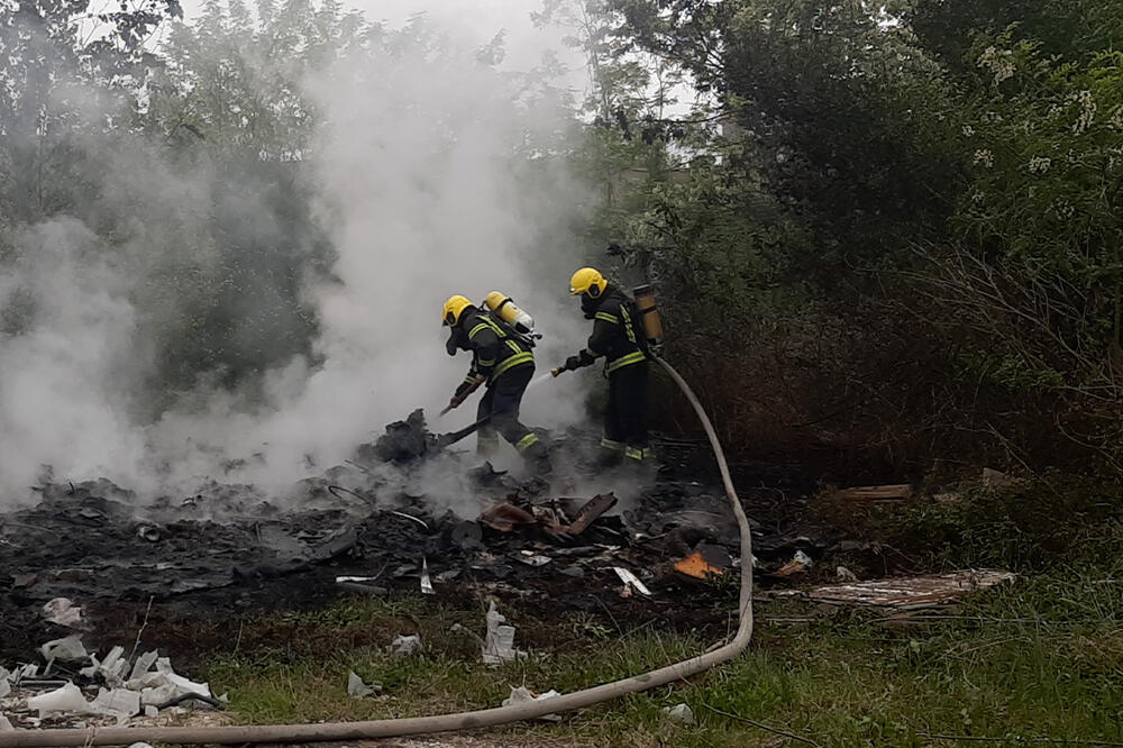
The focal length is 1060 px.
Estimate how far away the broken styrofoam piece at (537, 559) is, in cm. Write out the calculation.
Edges: (519, 554), (549, 563)
Physical span ≈ 21.7 cm
Apparent span = √((549 − 519)² + (563 − 554)²) = 31 px
Distance from the camera = focal length × physical span / apparent span = 1060 × 21.7 / 31 = 742.0 cm
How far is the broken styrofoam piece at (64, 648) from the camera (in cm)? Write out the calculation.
Edges: (41, 654), (86, 647)
Physical span ≈ 21.1 cm
Apparent span = √((86 − 41)² + (654 − 647)²) = 46 px
Distance from the camera = focal length × physical span / apparent span = 1060 × 21.1 / 46 = 486.2 cm
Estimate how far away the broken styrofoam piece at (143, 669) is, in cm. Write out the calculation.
Edges: (155, 650), (129, 683)
Physical span ≈ 19.2 cm
Apparent span = √((155 − 129)² + (683 − 650)²) = 42 px
Distance from the camera = focal length × physical span / apparent span = 1060 × 19.2 / 42 = 484.6 cm
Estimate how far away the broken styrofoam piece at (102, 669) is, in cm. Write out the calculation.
Edges: (92, 655), (127, 672)
Physical span ≈ 17.4 cm
Apparent span = √((127 − 92)² + (672 − 655)²) = 39 px
Distance from the camera = focal length × physical span / apparent span = 1060 × 17.4 / 39 = 472.9 cm
